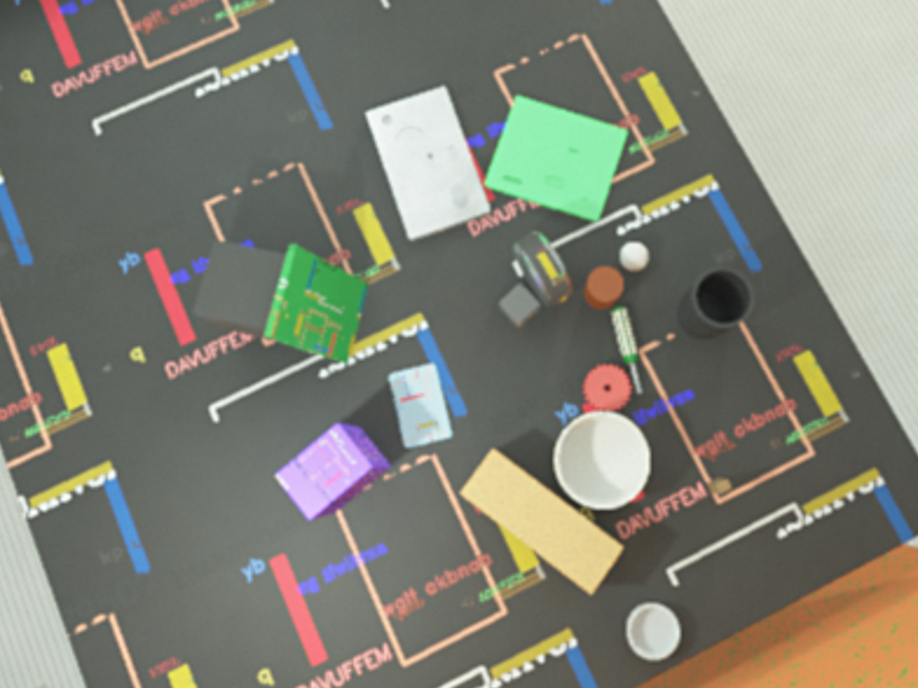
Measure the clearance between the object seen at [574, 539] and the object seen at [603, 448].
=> 1.0 centimeters.
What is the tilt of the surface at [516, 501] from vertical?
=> 90 deg.
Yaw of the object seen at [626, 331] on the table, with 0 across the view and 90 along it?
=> 78 deg.
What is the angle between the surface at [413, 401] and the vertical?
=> 90 deg.
